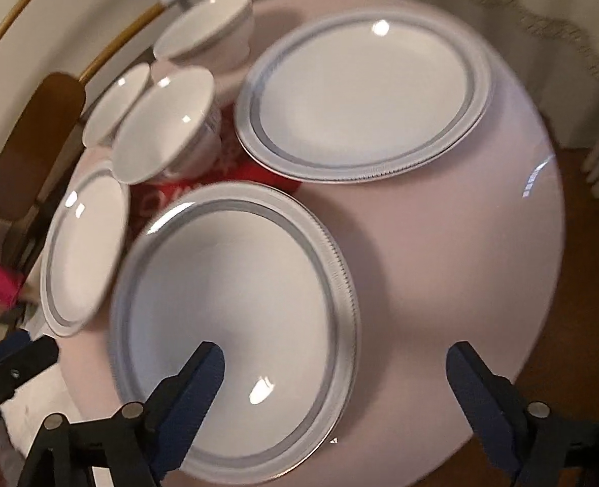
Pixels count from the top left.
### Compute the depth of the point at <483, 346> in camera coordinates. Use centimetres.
15.7 centimetres

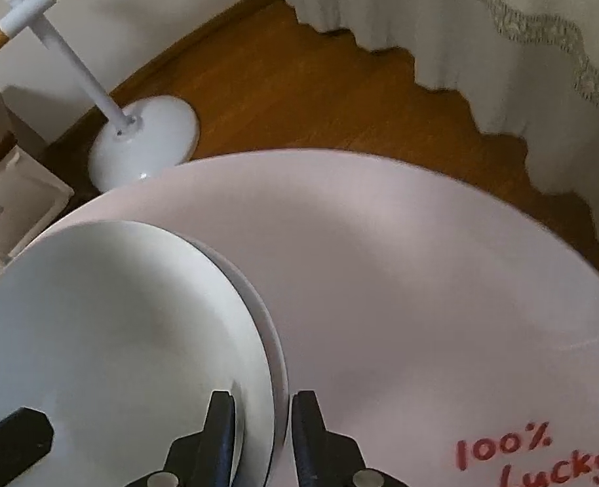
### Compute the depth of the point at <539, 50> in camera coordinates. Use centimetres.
63.5 centimetres

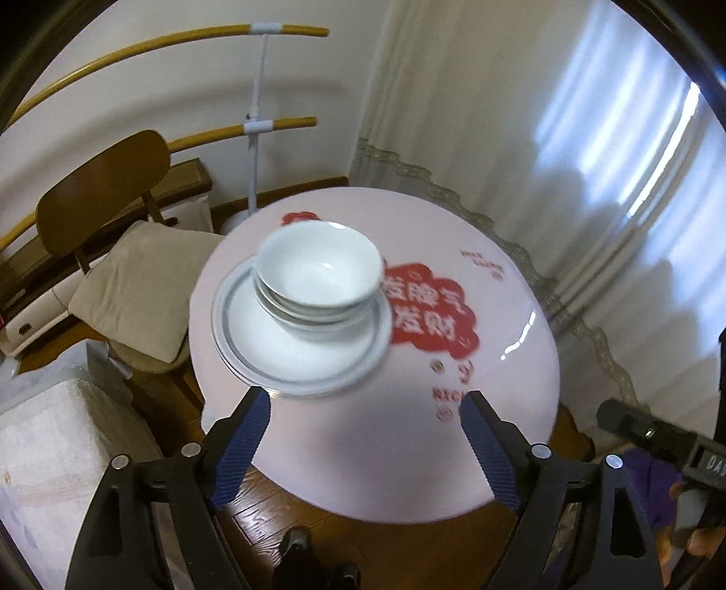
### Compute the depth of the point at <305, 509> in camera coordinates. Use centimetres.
79.8 centimetres

